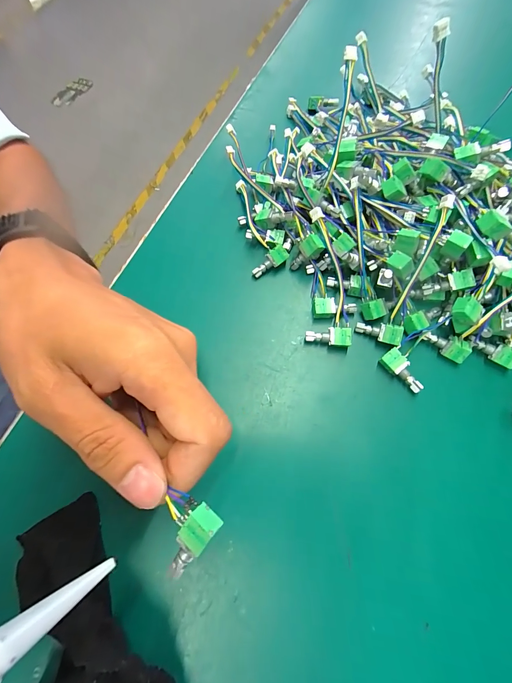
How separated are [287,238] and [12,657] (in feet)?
0.75

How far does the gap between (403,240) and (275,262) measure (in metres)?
0.08

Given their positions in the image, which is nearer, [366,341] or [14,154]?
[366,341]

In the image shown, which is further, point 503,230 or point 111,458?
point 503,230

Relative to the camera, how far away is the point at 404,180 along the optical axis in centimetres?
19.3

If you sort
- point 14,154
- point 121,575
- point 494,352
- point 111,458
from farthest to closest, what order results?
1. point 14,154
2. point 494,352
3. point 121,575
4. point 111,458

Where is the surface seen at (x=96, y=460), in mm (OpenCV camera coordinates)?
(-63, 46, 125)

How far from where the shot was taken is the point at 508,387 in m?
0.19

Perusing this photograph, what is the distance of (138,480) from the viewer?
0.13 meters

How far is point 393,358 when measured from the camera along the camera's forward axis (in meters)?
0.19

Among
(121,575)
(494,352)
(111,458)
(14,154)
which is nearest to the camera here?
(111,458)

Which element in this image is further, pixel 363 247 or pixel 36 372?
pixel 363 247

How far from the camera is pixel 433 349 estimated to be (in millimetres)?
197

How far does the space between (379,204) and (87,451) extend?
0.702ft

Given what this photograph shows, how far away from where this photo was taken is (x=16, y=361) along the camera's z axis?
129 millimetres

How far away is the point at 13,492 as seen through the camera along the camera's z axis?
0.622 ft

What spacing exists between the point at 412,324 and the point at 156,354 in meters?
0.15

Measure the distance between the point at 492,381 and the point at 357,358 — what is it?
8.1cm

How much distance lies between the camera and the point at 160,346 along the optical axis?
0.411 ft

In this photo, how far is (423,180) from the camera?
200mm

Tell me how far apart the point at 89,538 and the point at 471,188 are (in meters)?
0.30

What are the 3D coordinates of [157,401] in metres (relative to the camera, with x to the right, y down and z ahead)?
(-0.039, 0.023, 0.124)

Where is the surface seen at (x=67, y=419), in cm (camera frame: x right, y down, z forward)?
(-7.5, 3.0, 12.5)
